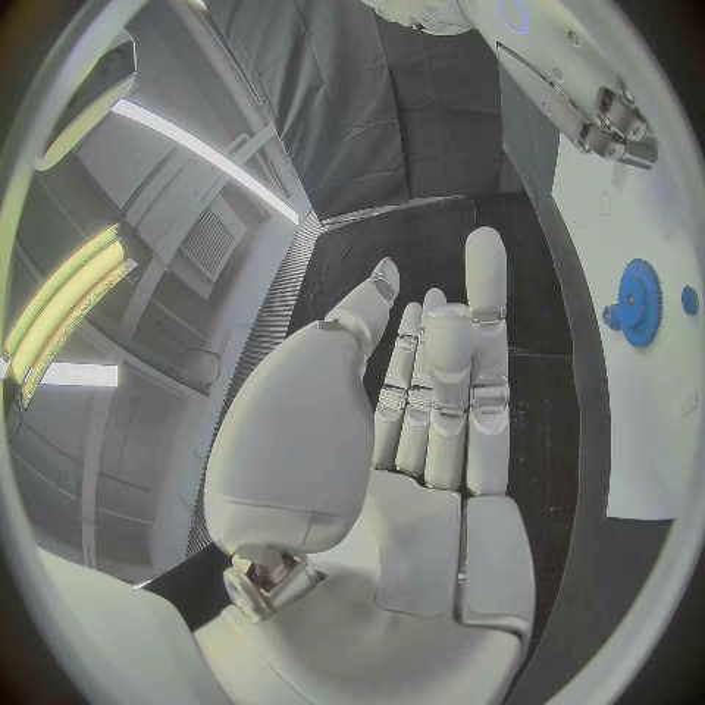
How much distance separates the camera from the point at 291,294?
4.319 ft

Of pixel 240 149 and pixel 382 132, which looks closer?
pixel 382 132

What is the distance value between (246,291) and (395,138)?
168.5 centimetres

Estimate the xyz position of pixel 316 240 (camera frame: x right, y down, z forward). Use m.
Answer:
(-0.296, -0.680, 1.404)

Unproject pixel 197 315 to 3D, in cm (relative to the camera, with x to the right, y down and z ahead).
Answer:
(-156.8, -30.1, 161.6)

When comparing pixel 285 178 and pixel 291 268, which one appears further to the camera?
pixel 285 178

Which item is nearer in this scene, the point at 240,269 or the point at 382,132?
the point at 382,132

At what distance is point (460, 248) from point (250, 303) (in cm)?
173.4

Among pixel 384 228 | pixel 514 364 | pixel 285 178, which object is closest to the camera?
pixel 514 364

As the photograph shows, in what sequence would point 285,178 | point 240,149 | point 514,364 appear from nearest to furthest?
point 514,364, point 240,149, point 285,178

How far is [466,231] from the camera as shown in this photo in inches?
32.09

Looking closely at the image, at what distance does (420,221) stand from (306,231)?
38.99 inches

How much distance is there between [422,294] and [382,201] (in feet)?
2.061

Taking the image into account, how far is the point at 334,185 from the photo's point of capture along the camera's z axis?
1.114 meters

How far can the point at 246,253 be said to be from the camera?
1.955 meters

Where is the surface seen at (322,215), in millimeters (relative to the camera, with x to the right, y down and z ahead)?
(-245, -811, 1332)

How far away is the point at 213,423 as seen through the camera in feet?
4.630

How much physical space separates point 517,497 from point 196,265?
8.522 ft

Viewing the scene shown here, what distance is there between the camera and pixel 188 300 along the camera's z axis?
5.036 ft

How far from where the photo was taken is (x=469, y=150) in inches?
27.40

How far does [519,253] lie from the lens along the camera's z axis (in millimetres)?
663

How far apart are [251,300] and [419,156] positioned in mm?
1649

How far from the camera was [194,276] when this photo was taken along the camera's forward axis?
5.102ft
